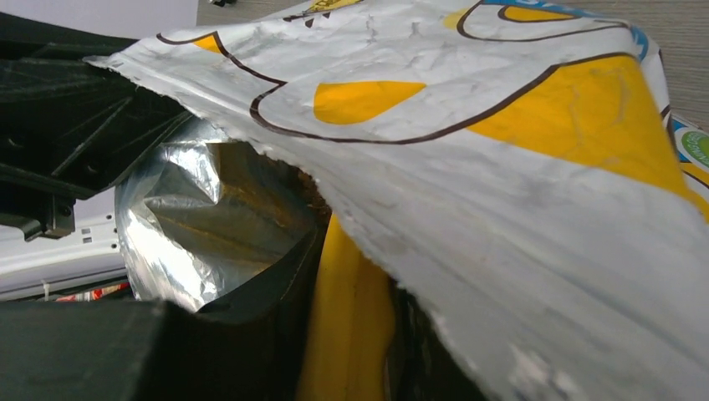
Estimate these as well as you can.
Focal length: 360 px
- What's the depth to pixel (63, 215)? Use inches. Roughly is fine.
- I'd say 6 inches.
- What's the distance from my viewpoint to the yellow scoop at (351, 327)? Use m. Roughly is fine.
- The camera is 0.09 meters from the yellow scoop at (351, 327).
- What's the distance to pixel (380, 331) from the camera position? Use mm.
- It's about 94 millimeters away.
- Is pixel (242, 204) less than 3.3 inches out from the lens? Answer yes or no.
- no
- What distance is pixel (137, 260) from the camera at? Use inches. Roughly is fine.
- The camera is 7 inches from pixel (137, 260).
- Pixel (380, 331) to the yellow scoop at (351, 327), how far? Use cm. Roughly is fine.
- 1 centimeter
